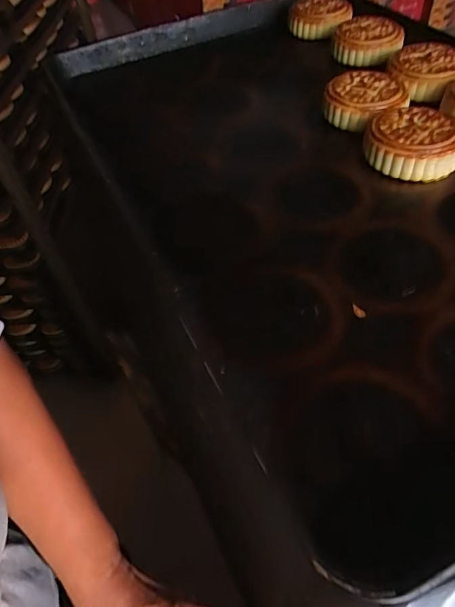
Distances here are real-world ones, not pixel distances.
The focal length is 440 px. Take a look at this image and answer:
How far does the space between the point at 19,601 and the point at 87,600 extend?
8.7 cm

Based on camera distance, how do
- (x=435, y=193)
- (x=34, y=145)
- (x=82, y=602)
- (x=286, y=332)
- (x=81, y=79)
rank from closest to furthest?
(x=286, y=332), (x=82, y=602), (x=435, y=193), (x=81, y=79), (x=34, y=145)

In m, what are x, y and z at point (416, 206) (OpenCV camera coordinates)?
(0.147, -0.076, 0.345)

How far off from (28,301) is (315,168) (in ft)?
2.902

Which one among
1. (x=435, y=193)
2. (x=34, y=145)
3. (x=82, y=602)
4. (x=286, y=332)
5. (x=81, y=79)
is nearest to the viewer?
(x=286, y=332)

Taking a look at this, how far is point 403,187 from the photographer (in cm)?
36.6

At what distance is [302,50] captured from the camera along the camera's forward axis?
1.815ft

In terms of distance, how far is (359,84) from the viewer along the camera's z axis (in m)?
0.417

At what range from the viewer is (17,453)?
0.330 m

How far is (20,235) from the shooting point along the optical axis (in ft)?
2.999

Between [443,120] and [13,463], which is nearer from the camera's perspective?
[13,463]

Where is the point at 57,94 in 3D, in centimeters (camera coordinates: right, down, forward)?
(-17.4, -21.4, 45.4)

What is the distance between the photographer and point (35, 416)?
0.340m

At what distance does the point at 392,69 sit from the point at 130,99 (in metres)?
0.298

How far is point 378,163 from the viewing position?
14.58 inches

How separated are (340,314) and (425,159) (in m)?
0.161

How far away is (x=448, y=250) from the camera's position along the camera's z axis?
1.030 feet

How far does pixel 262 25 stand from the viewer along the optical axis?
57.8 cm

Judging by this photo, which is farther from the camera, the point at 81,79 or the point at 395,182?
the point at 81,79

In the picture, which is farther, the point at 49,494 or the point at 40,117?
the point at 40,117

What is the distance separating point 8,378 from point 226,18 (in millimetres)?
491

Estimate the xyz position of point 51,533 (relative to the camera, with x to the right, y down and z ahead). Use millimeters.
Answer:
(-131, 172, 331)

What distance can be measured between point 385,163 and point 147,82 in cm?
33.2
